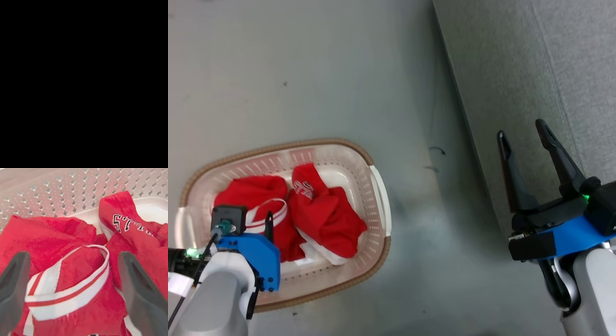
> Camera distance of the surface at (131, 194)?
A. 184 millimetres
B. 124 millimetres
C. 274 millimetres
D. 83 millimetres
C.
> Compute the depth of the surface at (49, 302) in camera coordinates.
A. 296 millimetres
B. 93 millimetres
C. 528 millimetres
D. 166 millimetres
D.
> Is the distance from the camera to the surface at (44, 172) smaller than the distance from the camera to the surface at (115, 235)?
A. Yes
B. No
A.
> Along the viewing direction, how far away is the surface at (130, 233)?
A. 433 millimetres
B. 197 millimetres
B.
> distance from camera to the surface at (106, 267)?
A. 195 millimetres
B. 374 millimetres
A.
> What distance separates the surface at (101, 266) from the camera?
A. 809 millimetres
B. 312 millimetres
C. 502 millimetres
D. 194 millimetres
D.
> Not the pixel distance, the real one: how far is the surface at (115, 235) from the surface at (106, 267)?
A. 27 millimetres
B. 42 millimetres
B.
